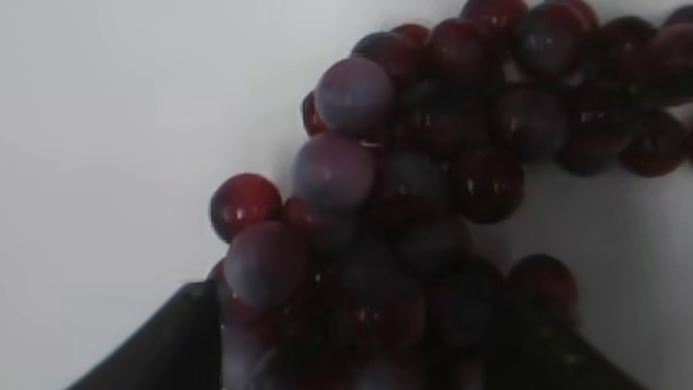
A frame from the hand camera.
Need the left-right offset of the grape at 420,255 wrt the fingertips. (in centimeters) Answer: Something like 1.5 centimeters right.
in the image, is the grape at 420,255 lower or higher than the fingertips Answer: The grape at 420,255 is higher in the image.
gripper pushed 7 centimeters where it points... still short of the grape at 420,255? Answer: nope
